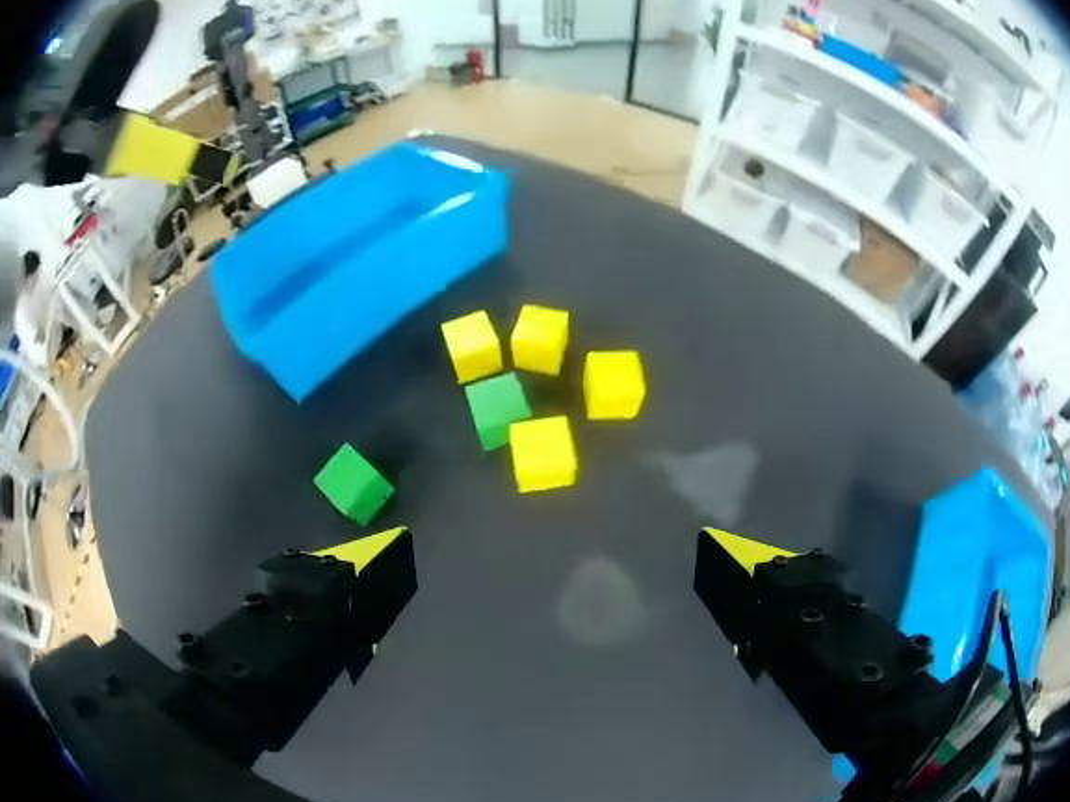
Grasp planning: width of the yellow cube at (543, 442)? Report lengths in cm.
Around 3.0 cm across.
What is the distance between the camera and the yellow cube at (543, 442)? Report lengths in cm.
I'd say 19.6 cm.
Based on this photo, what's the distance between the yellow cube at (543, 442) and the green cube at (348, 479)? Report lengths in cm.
About 10.5 cm, straight-line.
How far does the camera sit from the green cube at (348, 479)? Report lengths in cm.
Its depth is about 17.8 cm.
